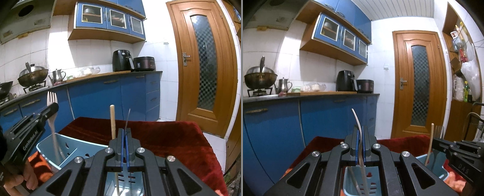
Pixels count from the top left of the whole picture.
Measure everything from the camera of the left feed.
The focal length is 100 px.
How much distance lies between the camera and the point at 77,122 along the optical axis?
0.44m

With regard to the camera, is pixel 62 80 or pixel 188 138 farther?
pixel 62 80

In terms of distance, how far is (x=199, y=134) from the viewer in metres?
0.23

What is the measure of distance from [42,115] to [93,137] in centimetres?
23.3

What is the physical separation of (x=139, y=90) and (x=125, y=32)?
77.6cm

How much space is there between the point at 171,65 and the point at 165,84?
0.30m

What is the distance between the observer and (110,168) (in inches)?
2.48

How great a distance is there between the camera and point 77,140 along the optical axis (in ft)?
0.49

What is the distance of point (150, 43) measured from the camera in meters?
1.32

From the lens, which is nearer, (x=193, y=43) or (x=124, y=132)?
(x=124, y=132)

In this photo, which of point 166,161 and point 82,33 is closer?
point 166,161

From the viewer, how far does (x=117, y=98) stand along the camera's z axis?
0.90 m

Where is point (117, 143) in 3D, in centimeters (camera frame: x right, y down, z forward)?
(-0.4, 4.5, 8.9)

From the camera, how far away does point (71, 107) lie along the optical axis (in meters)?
0.64

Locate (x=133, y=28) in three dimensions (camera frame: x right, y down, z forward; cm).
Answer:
(18.0, -99.6, 114.9)

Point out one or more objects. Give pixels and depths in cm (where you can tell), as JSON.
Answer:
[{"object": "dark fork", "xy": [128, 116]}, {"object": "red cloth", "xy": [171, 138], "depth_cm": 25.8}, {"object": "blue holder", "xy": [47, 143], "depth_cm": 14.3}, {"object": "white fork", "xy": [51, 97], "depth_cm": 15.9}, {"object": "wooden stick", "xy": [113, 121], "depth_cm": 11.8}]

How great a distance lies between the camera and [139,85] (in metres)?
1.07

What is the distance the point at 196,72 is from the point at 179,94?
0.40 meters
